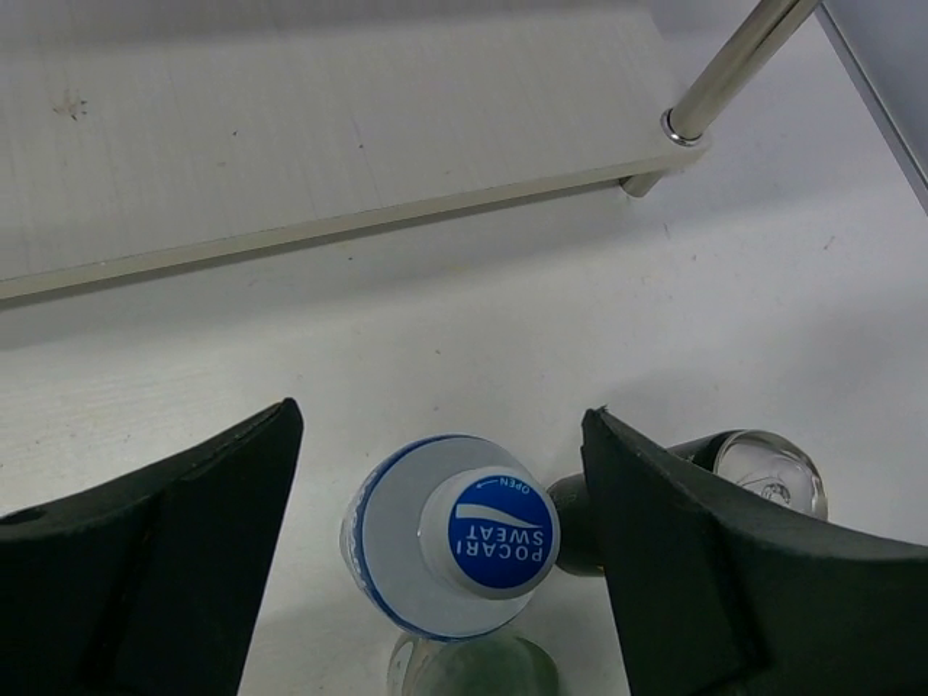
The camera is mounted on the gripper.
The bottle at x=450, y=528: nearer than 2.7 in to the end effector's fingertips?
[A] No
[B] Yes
[B] Yes
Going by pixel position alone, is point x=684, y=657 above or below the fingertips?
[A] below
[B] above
[A] below
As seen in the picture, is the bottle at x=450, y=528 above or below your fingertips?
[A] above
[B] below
[B] below
